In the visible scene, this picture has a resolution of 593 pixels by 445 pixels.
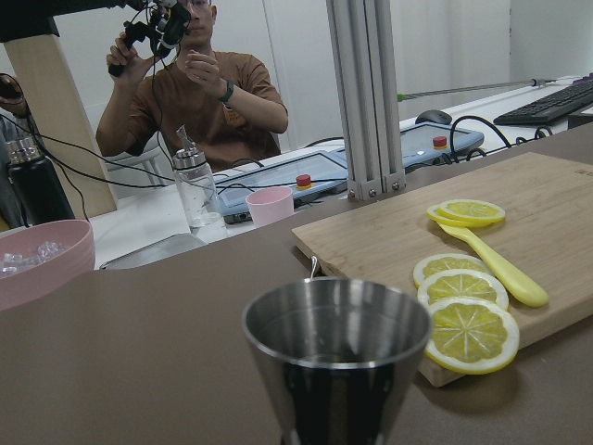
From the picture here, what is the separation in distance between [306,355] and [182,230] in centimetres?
68.2

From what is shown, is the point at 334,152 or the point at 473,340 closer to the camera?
the point at 473,340

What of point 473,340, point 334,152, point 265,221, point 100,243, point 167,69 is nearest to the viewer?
point 473,340

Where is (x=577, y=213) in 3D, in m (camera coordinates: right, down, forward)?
(0.247, -0.010, 0.378)

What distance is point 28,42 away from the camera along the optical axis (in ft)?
2.86

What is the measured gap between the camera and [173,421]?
26.7 centimetres

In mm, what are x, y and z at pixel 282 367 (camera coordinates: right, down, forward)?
(-5, 50, 151)

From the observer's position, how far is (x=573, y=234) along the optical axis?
1.146 ft

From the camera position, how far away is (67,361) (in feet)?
1.12

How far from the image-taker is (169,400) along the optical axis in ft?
0.93

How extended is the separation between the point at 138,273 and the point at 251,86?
3.492ft

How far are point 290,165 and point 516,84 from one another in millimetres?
875

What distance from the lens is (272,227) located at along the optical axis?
50.6 cm

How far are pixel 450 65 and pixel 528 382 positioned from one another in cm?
251.4

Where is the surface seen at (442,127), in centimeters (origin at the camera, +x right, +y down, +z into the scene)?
(35.5, -23.8, 105.2)

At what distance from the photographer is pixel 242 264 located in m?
0.44

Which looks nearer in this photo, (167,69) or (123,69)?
(123,69)

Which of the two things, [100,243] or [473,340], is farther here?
[100,243]

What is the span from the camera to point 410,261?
1.159ft

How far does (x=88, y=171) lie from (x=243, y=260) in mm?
709

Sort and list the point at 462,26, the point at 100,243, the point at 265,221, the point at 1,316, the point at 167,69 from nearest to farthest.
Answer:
the point at 1,316, the point at 265,221, the point at 100,243, the point at 167,69, the point at 462,26

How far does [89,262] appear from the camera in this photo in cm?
63.1

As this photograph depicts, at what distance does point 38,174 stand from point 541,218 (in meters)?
0.77
